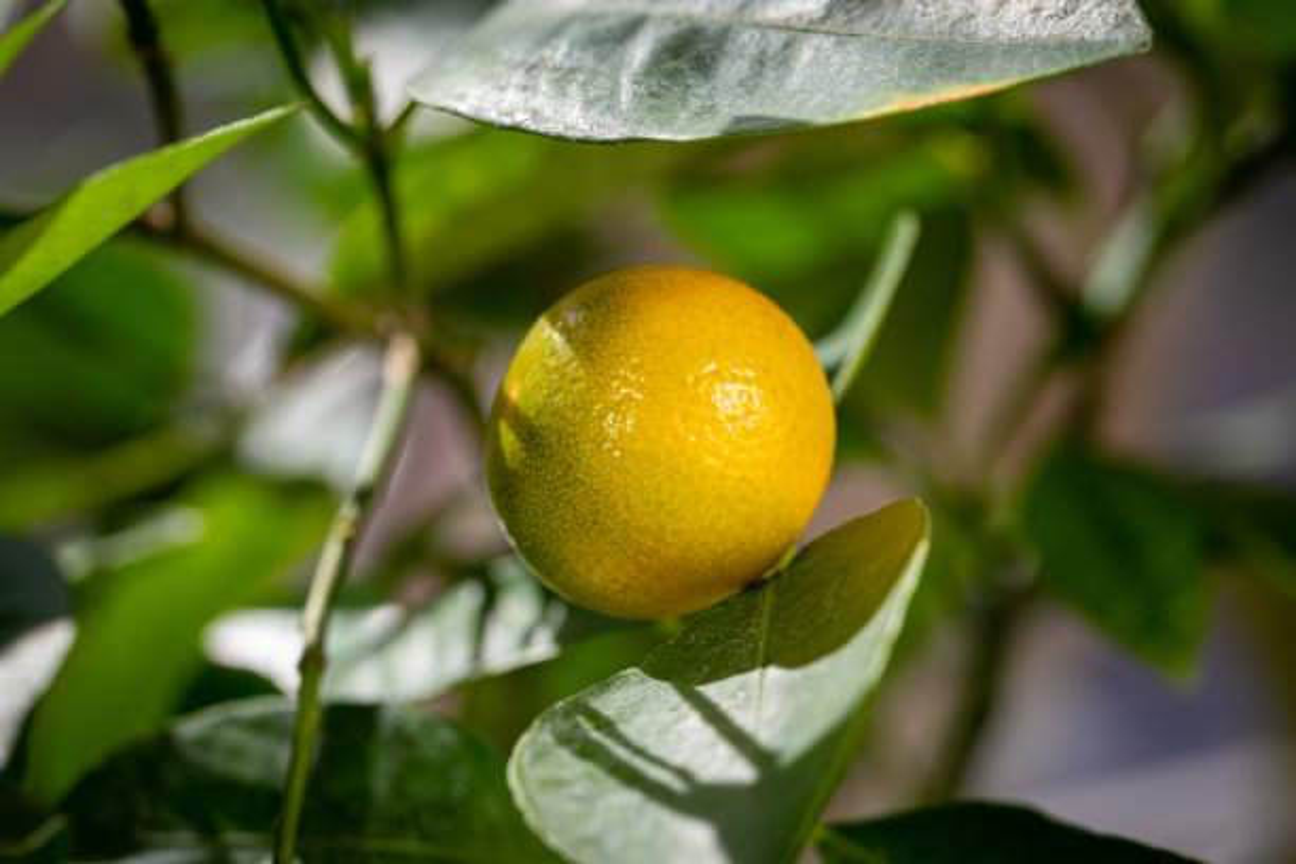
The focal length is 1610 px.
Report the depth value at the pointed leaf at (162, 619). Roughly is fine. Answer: roughly 222 millimetres
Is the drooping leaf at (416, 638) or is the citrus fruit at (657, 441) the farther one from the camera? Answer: the drooping leaf
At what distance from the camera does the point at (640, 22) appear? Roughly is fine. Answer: roughly 147 millimetres
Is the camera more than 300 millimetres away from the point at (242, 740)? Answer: no
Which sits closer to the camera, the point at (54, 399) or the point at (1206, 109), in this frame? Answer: the point at (1206, 109)
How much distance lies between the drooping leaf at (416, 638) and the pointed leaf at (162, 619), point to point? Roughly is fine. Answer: roughly 51 millimetres
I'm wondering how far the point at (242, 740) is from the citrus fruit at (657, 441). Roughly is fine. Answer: roughly 55 millimetres
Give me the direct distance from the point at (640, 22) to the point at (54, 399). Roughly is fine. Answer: roughly 174 millimetres
